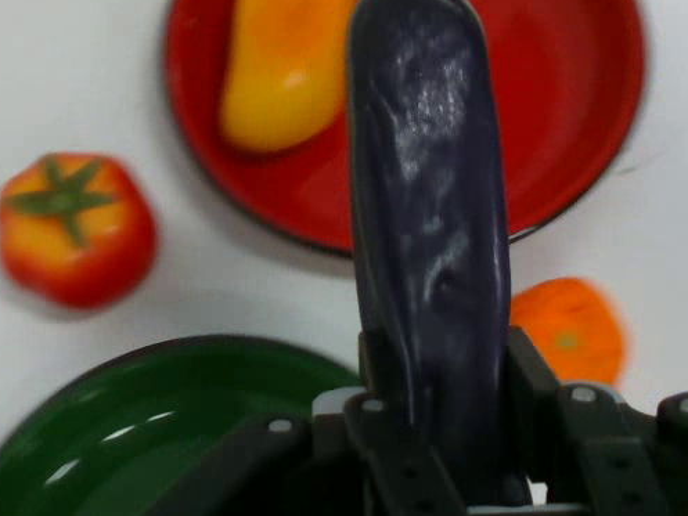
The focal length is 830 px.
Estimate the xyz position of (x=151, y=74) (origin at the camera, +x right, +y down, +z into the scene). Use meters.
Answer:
(-0.105, -0.100, 0.456)

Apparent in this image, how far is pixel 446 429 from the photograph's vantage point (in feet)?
0.571

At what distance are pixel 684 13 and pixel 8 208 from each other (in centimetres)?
37.2

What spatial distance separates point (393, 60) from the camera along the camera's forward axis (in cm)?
18.0

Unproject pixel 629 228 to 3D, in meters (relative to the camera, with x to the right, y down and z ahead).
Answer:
(0.142, -0.014, 0.427)

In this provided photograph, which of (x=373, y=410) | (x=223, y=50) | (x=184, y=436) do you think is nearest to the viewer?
(x=373, y=410)

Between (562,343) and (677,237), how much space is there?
0.381 feet

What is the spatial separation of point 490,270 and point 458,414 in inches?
1.23

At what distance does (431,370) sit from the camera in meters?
0.174

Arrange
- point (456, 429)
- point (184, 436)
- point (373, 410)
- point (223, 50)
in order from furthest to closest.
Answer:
point (223, 50) > point (184, 436) > point (456, 429) > point (373, 410)

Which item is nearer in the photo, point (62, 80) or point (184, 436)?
point (184, 436)

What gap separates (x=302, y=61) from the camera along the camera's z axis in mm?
400

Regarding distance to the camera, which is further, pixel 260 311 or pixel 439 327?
pixel 260 311

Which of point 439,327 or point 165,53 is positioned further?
point 165,53

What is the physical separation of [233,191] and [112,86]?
11.4 centimetres

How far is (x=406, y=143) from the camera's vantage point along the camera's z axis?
0.178 metres

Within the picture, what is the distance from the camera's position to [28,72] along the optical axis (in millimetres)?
454

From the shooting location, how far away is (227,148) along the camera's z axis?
0.422 metres

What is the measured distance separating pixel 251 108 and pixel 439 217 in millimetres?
241

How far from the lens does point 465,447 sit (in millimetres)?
174

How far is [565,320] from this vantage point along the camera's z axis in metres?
0.354

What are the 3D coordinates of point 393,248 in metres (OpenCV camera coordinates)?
(0.011, -0.002, 0.177)

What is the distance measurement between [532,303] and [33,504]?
0.760 ft
